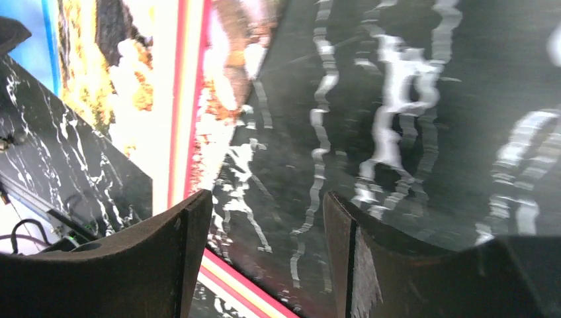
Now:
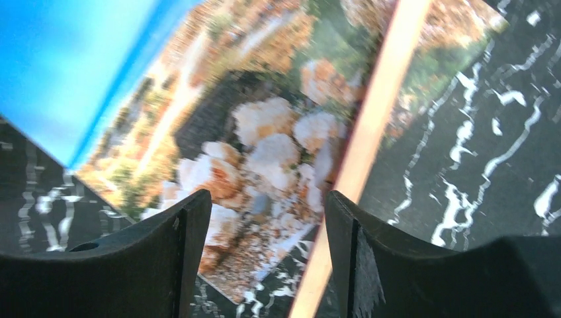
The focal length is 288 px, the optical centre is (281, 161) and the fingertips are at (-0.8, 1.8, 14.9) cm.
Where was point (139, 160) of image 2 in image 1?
[88, 76]
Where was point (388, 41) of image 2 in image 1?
out of view
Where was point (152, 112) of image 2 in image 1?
[73, 21]
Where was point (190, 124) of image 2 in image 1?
[101, 25]
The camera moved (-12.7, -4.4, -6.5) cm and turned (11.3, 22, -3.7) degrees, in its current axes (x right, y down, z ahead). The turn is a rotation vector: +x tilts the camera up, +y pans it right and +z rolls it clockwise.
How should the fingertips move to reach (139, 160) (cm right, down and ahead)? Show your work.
Match in image 1: (88, 76)
Lens distortion: small
With the camera's turn undone = (88, 76) rotated by (-11.3, -22, 3.7) degrees = (-114, 91)
Parallax in x = -114 - 139 = -253 px
Pixels from centre = -114 - 281 = -395 px
Depth = (focal length · move right - pixels from centre · move ahead) / parallax = (288 · (-12.7) - (-395) · (-6.5)) / (-253) = (-3657.6 - 2567.5) / (-253) = -6225.1 / (-253) = 24.6 cm
Right of the camera = (x - centre x) · depth / focal length = (139 - 281) · 24.6 / 288 = -12.1 cm
Down from the camera = (y - centre y) · depth / focal length = (160 - 161) · 24.6 / 288 = -0.1 cm
Offset = (right, down, depth) - fingertips = (-12.1, -0.1, 24.6) - (-0.8, 1.8, 14.9) = (-11.3, -1.9, 9.7) cm
Is that point where the fingertips would close? no
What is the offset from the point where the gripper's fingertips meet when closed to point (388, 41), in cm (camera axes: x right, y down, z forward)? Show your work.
Match in image 1: out of view, so can't triangulate
Depth ≈ 18.5 cm
Right of the camera ≈ 7.0 cm
Down from the camera ≈ -7.8 cm
Offset = (right, down, depth) - fingertips = (7.0, -7.8, 18.5) - (-0.8, 1.8, 14.9) = (7.8, -9.6, 3.6) cm
Is that point where the fingertips would close? no
